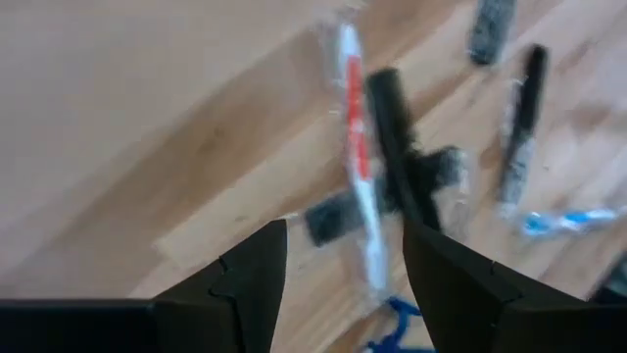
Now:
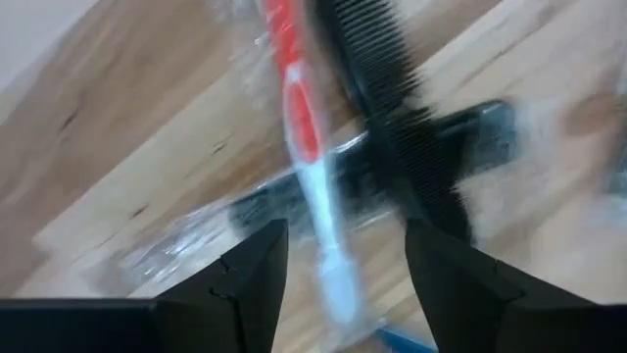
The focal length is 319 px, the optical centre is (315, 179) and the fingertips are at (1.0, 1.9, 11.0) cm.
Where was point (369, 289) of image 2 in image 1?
[387, 267]
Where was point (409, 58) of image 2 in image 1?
[409, 120]
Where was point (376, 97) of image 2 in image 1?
[394, 142]
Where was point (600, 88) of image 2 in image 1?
[493, 143]
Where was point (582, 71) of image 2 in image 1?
[486, 133]
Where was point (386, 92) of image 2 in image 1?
[399, 140]
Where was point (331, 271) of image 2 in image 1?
[374, 253]
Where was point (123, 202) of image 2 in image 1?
[231, 212]
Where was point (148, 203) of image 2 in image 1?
[249, 212]
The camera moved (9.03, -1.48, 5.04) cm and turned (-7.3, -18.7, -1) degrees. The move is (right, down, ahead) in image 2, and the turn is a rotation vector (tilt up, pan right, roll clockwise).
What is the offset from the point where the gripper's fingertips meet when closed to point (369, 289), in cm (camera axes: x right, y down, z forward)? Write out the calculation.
In image 1: (387, 267)
Lens distortion: small
Without the rotation = (387, 267) rotated by (7.3, 18.7, 1) degrees = (504, 236)
Disparity in x = 504 - 369 = 135 px
Pixels from centre = 504 - 315 = 189 px
Depth = (focal length × move right - pixels from centre × move ahead) / disparity = (319 × 9.03 - 189 × 5.04) / 135 = (2880.57 - 952.56) / 135 = 1928.01 / 135 = 14.3 cm
Right of the camera = (x - centre x) × depth / focal length = (369 - 315) × 14.3 / 319 = 2.4 cm
Down from the camera = (y - centre y) × depth / focal length = (289 - 179) × 14.3 / 319 = 4.9 cm
Offset = (right, down, depth) - fingertips = (2.4, 4.9, 14.3) - (1.0, 1.9, 11.0) = (1.4, 3.0, 3.3) cm
Would the fingertips close on that exact spot? no
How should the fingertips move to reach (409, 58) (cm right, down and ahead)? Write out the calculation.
In image 1: (409, 120)
Lens distortion: small
Without the rotation = (409, 120) rotated by (7.3, 18.7, 1) degrees = (548, 65)
Disparity in x = 548 - 409 = 139 px
Pixels from centre = 548 - 315 = 233 px
Depth = (focal length × move right - pixels from centre × move ahead) / disparity = (319 × 9.03 - 233 × 5.04) / 139 = (2880.57 - 1174.32) / 139 = 1706.25 / 139 = 12.3 cm
Right of the camera = (x - centre x) × depth / focal length = (409 - 315) × 12.3 / 319 = 3.6 cm
Down from the camera = (y - centre y) × depth / focal length = (58 - 179) × 12.3 / 319 = -4.7 cm
Offset = (right, down, depth) - fingertips = (3.6, -4.7, 12.3) - (1.0, 1.9, 11.0) = (2.6, -6.6, 1.3) cm
Would the fingertips close on that exact spot? no
